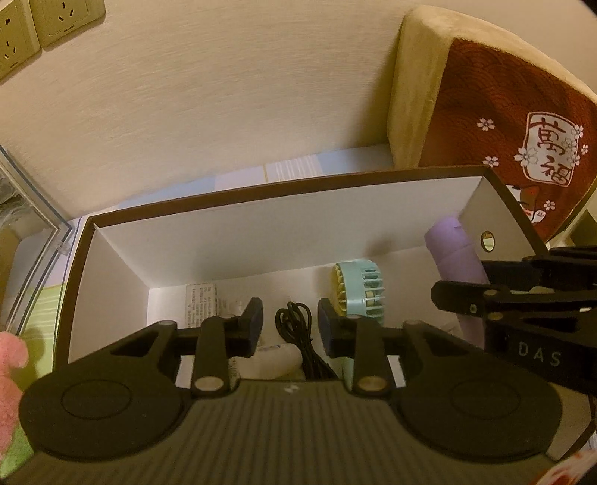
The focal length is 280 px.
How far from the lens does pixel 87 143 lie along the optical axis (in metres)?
0.27

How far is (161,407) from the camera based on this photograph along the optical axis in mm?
48

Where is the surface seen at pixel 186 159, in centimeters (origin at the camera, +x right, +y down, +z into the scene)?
(-13.6, -10.1, 33.7)

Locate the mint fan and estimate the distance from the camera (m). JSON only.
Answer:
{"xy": [360, 289], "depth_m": 0.194}

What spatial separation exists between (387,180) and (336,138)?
207 mm

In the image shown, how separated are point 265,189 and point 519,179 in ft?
0.81

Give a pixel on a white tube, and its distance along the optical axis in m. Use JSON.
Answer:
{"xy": [278, 358], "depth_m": 0.196}

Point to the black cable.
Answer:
(299,336)

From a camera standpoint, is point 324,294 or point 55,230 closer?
point 324,294

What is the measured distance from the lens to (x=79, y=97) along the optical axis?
0.718 ft

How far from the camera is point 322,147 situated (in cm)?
38.3

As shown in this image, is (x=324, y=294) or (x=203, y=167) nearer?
(x=324, y=294)

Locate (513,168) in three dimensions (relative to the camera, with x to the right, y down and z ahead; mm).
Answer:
(212, -65, 198)

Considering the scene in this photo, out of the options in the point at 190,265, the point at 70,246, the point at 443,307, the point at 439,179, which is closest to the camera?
the point at 443,307

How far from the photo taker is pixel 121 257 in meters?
0.21

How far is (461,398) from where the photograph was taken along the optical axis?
0.157 feet

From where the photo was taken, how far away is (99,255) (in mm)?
182

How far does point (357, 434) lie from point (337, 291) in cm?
18.4

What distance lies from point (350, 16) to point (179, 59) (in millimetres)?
198

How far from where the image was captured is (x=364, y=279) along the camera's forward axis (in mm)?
198
